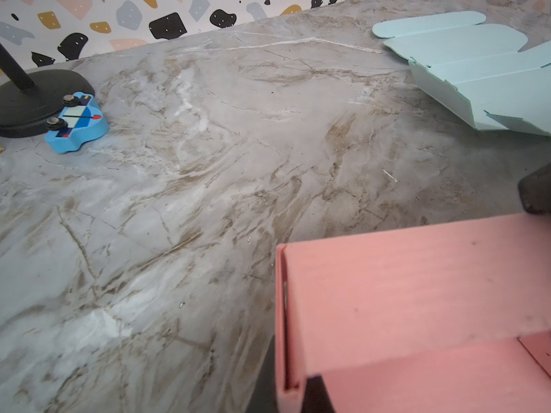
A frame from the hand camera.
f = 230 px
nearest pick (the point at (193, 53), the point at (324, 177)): the point at (324, 177)
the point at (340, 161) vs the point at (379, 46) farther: the point at (379, 46)
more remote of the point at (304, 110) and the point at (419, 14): the point at (419, 14)
